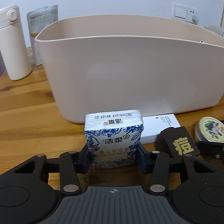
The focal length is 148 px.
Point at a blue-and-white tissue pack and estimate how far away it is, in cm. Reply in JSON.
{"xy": [114, 141], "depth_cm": 11.6}
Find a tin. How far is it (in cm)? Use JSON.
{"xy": [211, 130], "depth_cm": 16.0}
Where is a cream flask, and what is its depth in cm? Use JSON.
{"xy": [10, 42], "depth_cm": 23.5}
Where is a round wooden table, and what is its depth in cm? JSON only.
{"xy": [16, 119], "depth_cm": 20.6}
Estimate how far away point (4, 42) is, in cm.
22.6
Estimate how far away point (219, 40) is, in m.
0.202
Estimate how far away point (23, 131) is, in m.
0.188
